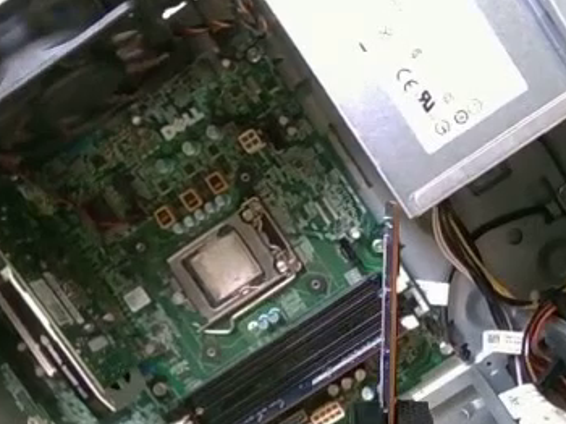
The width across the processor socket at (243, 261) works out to 6.7 centimeters.
